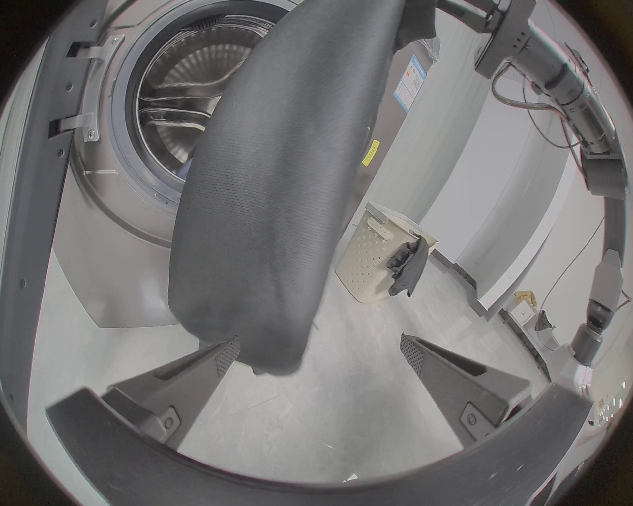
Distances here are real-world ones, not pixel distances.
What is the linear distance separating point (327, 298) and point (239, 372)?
40.0cm

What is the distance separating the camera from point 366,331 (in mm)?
570

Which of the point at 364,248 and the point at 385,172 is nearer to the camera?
the point at 364,248

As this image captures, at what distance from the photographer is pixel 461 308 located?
1.097m

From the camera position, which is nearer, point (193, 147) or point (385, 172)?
point (193, 147)

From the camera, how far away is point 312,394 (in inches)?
13.09

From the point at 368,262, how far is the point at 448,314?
85.0 centimetres

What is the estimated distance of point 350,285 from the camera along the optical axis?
0.699 metres

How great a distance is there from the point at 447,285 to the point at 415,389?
133.7 cm

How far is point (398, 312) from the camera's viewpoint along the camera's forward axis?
0.736 meters

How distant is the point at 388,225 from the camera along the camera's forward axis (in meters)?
0.548

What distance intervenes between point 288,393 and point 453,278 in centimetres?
217.3

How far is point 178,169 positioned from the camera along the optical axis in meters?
0.327

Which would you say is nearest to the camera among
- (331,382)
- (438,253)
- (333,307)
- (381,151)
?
(381,151)

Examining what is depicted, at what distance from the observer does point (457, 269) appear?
1.974 meters

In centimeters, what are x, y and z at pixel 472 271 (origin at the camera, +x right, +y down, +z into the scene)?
(213.3, 26.0, 181.6)

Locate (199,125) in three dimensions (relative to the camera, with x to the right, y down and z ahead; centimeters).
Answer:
(-29.4, -32.3, 31.9)

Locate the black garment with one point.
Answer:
[277, 198]
